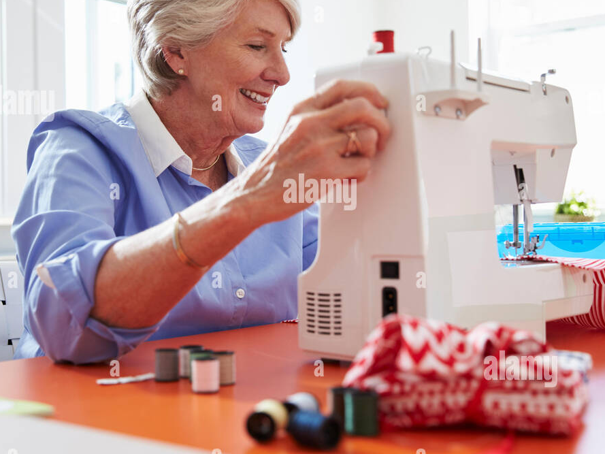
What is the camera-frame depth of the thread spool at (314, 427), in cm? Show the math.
Opposite edges: (286, 430), (342, 430)
Actual size parallel to the image plane ≈ 4.9 cm
Apparent size = 342 - 286 = 56 px
Focal length ≈ 730 px
Depth = focal length · actual size / apparent size = 730 · 4.9 / 56 = 63.9 cm
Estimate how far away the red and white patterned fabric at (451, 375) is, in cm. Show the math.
Opposite edges: (348, 368), (588, 388)
Actual size parallel to the image plane ≈ 22.5 cm
Apparent size = √((588 - 348)² + (388 - 368)²) = 241 px
Depth = focal length · actual size / apparent size = 730 · 22.5 / 241 = 68.2 cm
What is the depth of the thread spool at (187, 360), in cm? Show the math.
Opposite edges: (196, 344), (180, 378)
Actual size parallel to the image plane ≈ 4.9 cm
Apparent size = √((196 - 180)² + (378 - 344)²) = 38 px
Depth = focal length · actual size / apparent size = 730 · 4.9 / 38 = 94.1 cm
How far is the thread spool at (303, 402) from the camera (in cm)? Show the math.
Opposite edges: (282, 403), (318, 401)
Actual size parallel to the image plane ≈ 3.4 cm
Apparent size = √((318 - 282)² + (403 - 401)²) = 36 px
Depth = focal length · actual size / apparent size = 730 · 3.4 / 36 = 68.9 cm
